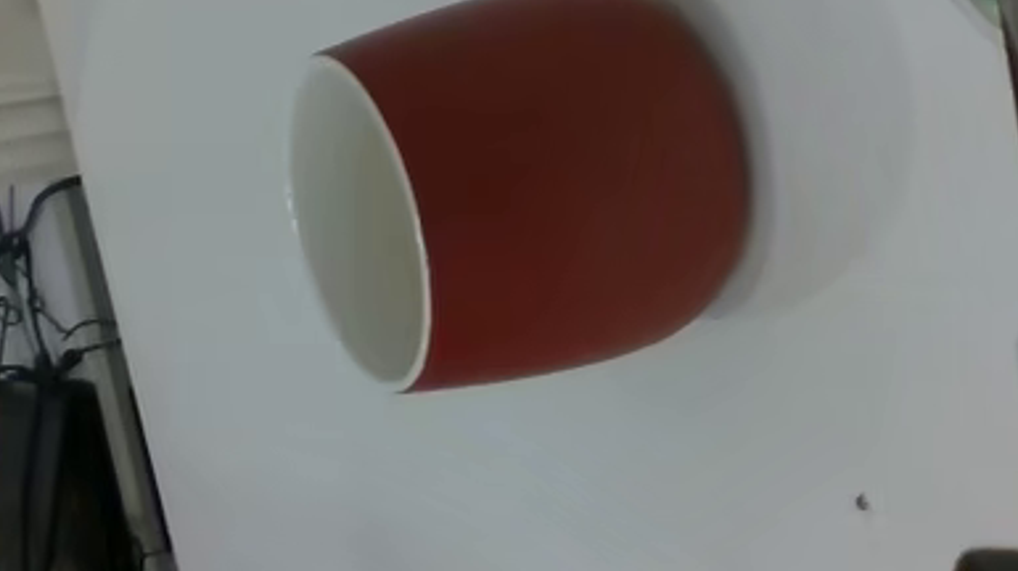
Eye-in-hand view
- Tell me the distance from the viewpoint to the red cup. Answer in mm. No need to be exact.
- 338 mm
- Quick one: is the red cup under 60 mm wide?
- No
